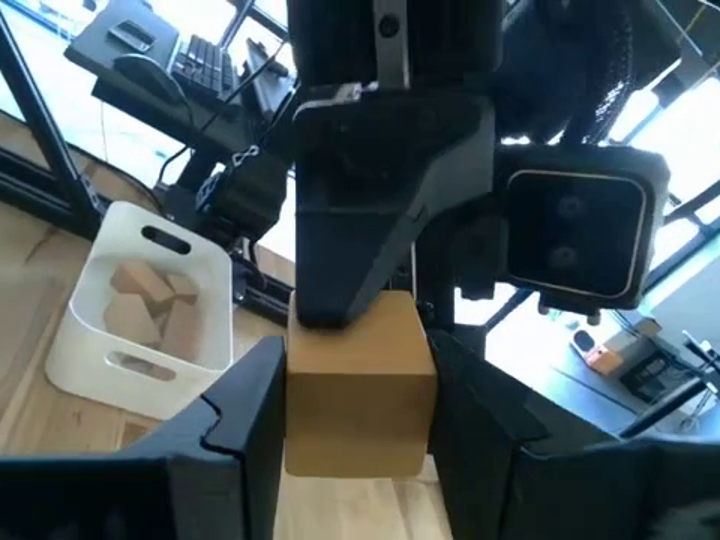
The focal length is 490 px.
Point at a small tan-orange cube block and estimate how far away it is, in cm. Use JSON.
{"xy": [360, 368], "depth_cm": 9.2}
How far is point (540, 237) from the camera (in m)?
0.169
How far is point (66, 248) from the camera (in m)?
0.527
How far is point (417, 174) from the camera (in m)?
0.134
